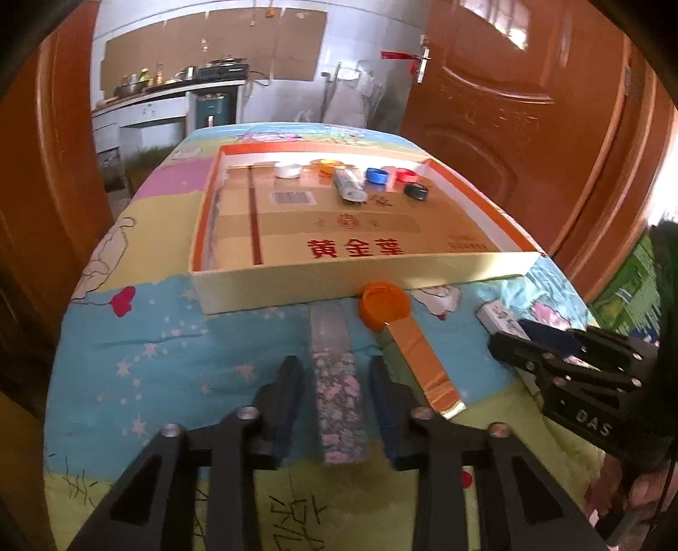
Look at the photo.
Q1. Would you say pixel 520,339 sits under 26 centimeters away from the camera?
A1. yes

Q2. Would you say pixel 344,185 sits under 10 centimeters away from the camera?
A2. no

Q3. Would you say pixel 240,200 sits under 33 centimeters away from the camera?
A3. yes

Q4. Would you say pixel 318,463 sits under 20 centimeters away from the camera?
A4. yes

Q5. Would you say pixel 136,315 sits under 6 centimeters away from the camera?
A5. no

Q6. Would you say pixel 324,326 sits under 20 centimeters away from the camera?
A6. yes

